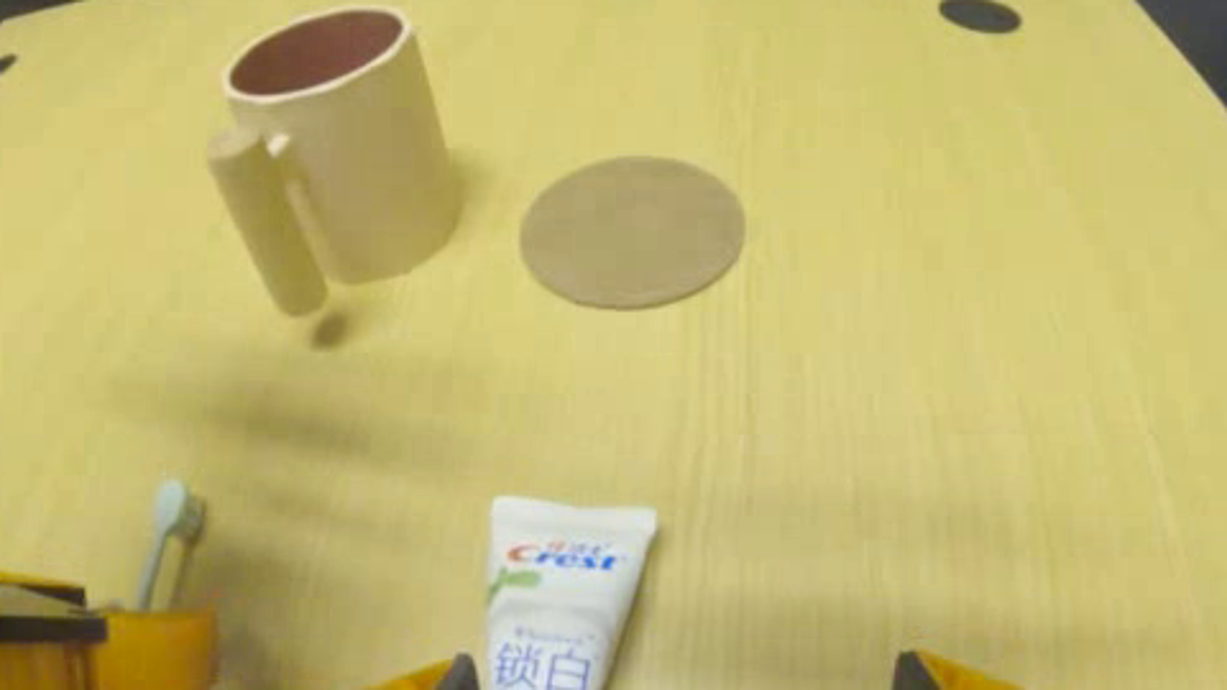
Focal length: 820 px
the coaster seen at (x=635, y=223) grip opening (centimeters) = 9.2
farther from lens, the beige cup seen at (x=328, y=159) or the toothpaste seen at (x=566, y=550) = beige cup
